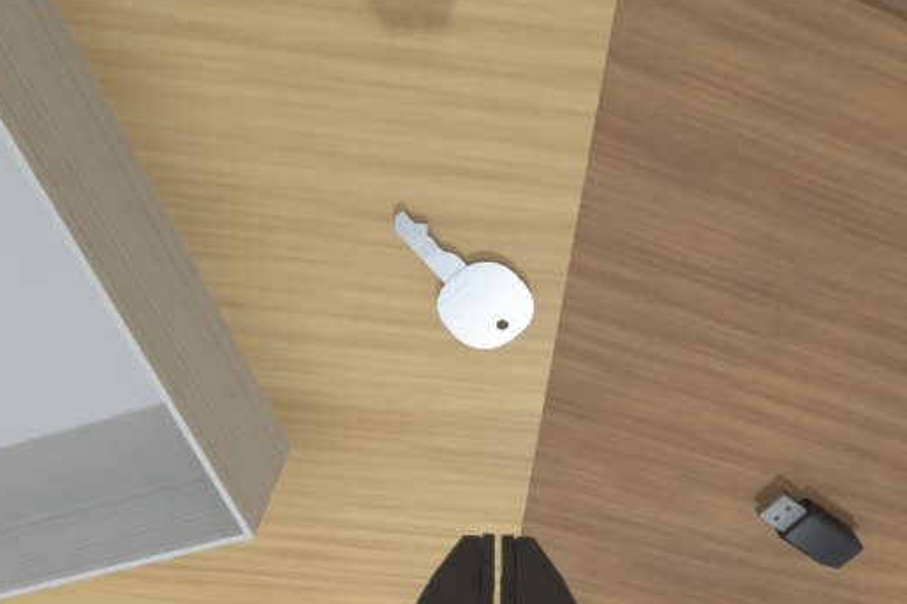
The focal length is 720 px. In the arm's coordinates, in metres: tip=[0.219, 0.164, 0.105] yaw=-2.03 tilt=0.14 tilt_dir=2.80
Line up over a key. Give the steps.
Key: at (471, 289)
Where the gripper would land: (496, 317)
Gap right in the picture ≈ -0.008 m
Gap up in the picture ≈ 0.009 m
Picture right, in the arm's axes = (cos(yaw), sin(yaw)) = (cos(-2.03), sin(-2.03)) = (-0.443, -0.896)
Picture up, in the arm's axes = (-sin(yaw), cos(yaw)) = (0.896, -0.443)
Move = gap right * picture right + gap up * picture up = -0.008 * (-0.443, -0.896) + 0.009 * (0.896, -0.443) = (0.012, 0.003) m
Target = tip + move = (0.219, 0.164) + (0.012, 0.003) = (0.231, 0.167) m
Distance to move = sqrt(0.012^2 + 0.003^2) = 0.012 m
Already lined up (within 0.02 m)? 0.012 < 0.02, so yes
